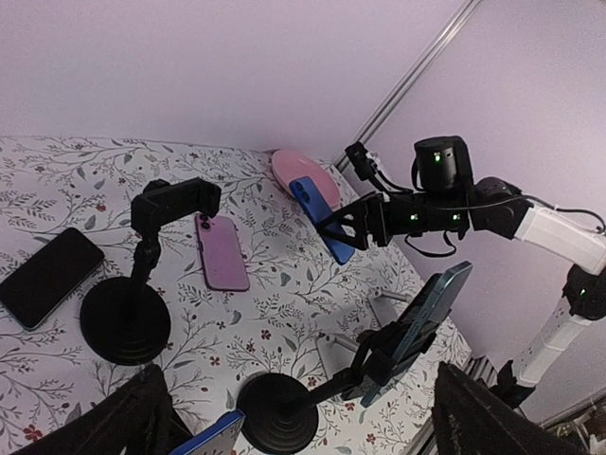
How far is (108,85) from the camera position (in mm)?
440

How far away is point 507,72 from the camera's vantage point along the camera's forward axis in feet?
2.17

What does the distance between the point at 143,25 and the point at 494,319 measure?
1007mm

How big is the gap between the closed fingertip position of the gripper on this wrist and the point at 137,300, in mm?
269

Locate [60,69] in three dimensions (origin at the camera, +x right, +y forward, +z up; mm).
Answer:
(-369, 364, 236)

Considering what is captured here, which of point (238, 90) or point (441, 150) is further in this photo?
point (238, 90)

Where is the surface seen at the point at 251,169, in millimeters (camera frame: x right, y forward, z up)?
(-109, 717, 121)

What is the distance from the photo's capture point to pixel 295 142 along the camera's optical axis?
0.85 metres

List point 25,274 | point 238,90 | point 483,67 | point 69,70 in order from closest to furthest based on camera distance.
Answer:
point 25,274, point 69,70, point 238,90, point 483,67

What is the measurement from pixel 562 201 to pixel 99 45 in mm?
993

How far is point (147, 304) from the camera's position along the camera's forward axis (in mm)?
355

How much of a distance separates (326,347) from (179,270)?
25.3 cm

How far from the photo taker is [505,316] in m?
0.71

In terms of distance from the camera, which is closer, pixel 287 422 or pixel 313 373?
pixel 287 422

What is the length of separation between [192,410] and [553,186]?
33.63 inches

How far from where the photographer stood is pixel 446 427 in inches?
3.15

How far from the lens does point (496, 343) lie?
727mm

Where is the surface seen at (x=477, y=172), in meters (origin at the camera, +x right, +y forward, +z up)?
(0.465, 0.751, 0.133)

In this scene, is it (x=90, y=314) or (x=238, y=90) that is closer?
(x=90, y=314)

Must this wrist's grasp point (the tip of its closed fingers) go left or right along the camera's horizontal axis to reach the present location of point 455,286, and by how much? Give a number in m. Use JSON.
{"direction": "right", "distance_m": 0.120}

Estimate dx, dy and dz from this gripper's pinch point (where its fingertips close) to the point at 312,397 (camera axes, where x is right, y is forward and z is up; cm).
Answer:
(1.4, 21.9, -13.5)

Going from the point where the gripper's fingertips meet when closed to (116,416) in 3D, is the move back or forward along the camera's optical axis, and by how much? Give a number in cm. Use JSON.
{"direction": "back", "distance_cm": 3.2}

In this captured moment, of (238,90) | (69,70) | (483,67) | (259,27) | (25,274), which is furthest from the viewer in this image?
(483,67)

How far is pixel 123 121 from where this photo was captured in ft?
1.68

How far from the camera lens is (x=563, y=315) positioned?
402mm

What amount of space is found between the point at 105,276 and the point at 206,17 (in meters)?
0.43

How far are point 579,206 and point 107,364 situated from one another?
0.95 m
